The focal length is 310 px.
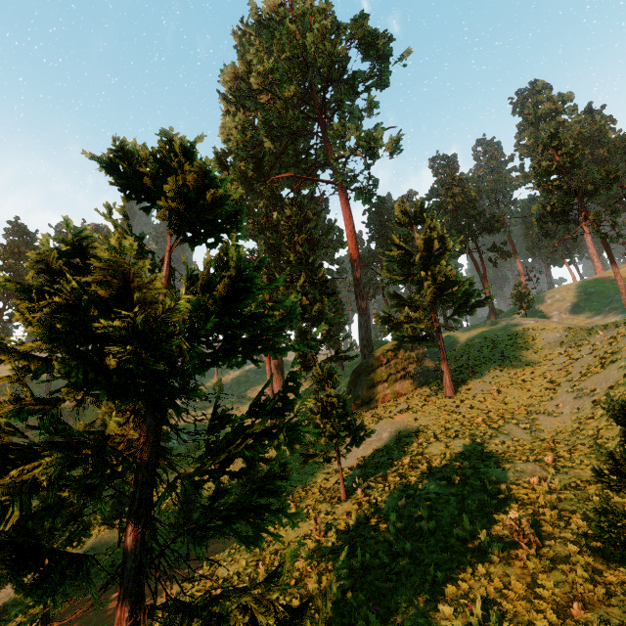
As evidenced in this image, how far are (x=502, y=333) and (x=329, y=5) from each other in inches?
1907

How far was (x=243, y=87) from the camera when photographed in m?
37.6

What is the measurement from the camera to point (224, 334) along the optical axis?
216 inches

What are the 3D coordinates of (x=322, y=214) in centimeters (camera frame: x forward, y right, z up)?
(4488, 133, 1409)

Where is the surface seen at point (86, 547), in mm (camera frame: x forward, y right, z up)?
(17906, -12954, -13402)

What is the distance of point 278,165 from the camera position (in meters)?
41.2

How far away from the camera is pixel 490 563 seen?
7.28 metres

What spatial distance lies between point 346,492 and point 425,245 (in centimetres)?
1705

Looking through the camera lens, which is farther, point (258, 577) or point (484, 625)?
point (258, 577)

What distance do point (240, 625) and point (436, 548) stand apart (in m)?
6.65

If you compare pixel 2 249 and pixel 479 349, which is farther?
pixel 2 249

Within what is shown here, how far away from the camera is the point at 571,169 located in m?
36.9

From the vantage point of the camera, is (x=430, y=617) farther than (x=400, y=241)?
No

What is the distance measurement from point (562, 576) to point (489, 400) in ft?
51.4

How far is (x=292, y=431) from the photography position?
4.74 metres

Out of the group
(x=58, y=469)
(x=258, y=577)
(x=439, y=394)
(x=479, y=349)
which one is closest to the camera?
(x=58, y=469)

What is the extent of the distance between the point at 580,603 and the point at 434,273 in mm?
18882

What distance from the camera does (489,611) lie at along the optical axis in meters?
6.05

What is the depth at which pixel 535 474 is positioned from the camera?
11.5 metres

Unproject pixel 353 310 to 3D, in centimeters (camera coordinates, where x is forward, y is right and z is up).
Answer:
(7994, 1037, 62)

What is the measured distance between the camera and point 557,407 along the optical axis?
17.0 m

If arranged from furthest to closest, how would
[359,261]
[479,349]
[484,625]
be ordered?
[359,261], [479,349], [484,625]

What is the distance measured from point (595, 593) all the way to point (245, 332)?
26.7ft
